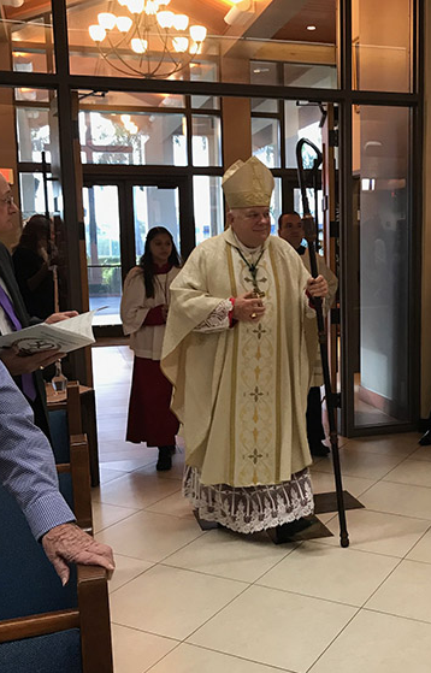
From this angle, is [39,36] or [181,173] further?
[181,173]

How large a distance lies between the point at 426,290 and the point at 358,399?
0.94 metres

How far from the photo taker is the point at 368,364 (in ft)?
17.6

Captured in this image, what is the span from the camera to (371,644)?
7.78 feet

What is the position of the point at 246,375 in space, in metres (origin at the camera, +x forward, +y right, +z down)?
(3.20, 0.14, 0.18)

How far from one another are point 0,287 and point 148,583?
1436mm

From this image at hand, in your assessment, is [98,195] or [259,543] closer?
[259,543]

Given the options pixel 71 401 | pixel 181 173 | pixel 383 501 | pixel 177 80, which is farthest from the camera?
pixel 181 173

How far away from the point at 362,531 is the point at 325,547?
0.27 m

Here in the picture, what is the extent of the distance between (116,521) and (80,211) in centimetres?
193

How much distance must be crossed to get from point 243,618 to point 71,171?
284 centimetres

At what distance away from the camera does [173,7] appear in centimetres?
445

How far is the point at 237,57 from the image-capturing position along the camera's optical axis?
4598 millimetres

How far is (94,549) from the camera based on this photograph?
1.06 meters

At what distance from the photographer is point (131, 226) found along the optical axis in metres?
10.9

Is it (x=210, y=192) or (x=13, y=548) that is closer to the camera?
(x=13, y=548)

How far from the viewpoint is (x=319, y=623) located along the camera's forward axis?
8.30 feet

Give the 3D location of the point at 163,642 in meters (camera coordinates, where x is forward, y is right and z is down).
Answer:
(2.44, -0.18, 1.07)

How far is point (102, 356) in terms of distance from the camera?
9.56m

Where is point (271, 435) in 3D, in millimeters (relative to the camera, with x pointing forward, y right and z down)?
(3217, 258, 455)

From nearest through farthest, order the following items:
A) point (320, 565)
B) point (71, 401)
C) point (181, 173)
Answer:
point (71, 401), point (320, 565), point (181, 173)

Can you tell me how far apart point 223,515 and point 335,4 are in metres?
3.50

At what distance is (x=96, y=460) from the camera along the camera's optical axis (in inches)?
167
